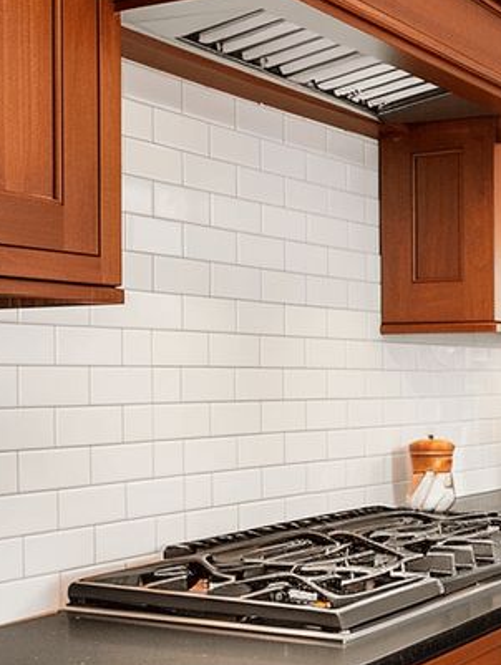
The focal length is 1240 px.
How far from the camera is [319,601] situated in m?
1.65

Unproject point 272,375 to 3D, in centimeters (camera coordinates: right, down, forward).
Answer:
(5, 9, 249)

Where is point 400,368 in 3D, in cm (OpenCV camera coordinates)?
(36, 9, 295)

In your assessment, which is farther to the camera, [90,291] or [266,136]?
[266,136]

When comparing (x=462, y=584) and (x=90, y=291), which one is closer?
(x=90, y=291)

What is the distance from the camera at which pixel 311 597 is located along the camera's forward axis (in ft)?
5.51

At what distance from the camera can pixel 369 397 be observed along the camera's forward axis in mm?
2819

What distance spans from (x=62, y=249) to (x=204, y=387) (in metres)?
0.81

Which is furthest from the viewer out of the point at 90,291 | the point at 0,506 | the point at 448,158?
the point at 448,158

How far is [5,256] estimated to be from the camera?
4.75ft

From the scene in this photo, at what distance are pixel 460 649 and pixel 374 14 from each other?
0.93 meters

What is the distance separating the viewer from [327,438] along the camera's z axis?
2.66 m

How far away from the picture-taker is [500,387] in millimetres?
3438

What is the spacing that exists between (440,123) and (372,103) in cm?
20

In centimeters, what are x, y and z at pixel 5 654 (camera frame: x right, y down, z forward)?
(-31, 41, 160)

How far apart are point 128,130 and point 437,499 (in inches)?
43.2

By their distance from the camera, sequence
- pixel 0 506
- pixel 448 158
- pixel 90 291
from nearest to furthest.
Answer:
pixel 90 291 < pixel 0 506 < pixel 448 158

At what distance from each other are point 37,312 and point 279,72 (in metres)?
0.72

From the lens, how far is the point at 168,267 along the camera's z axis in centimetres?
222

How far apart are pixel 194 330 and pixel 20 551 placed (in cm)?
58

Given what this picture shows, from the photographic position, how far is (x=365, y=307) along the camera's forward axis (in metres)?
2.82

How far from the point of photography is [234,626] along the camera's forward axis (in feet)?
5.35
